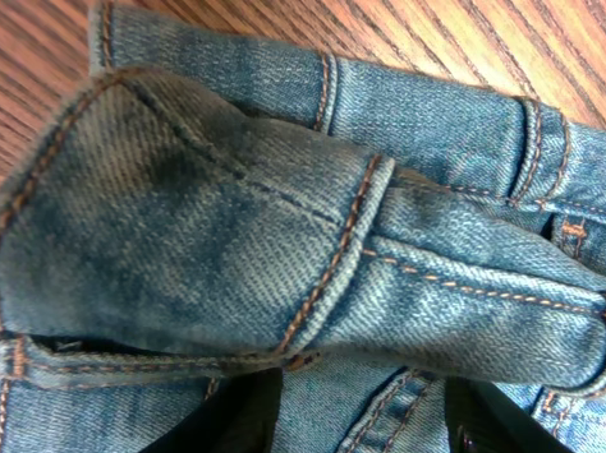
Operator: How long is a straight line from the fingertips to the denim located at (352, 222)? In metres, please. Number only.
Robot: 0.039
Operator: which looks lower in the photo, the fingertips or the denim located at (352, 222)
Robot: the fingertips
